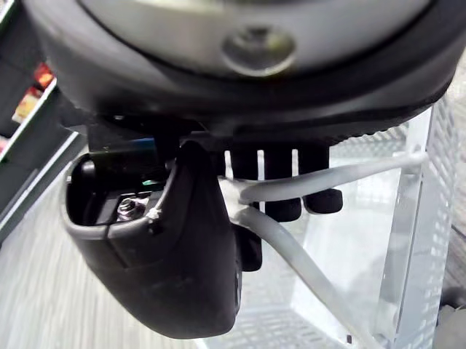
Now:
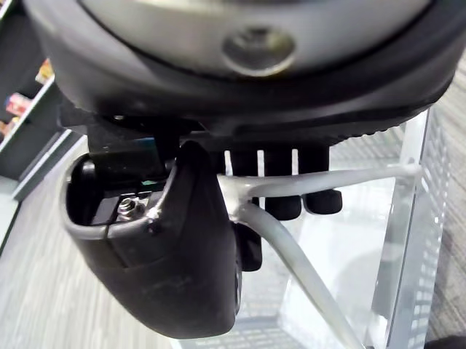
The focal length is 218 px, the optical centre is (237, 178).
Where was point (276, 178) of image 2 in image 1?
moved
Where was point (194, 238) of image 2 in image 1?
on the gripper
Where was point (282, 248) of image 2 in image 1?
moved
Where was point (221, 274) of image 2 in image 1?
on the gripper
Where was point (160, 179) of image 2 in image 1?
on the gripper
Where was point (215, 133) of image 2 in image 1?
on the gripper
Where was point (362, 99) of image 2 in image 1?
on the gripper
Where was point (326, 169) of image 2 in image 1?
on the gripper
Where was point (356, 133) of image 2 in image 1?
on the gripper
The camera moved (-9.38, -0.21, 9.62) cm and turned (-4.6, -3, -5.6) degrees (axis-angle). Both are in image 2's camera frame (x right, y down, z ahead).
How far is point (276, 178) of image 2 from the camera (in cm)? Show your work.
In image 1: it moved, so can't triangulate
Estimated depth ≈ 10.5 cm
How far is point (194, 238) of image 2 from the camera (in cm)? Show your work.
In image 1: it moves with the camera, so can't triangulate
Estimated depth ≈ 5.8 cm
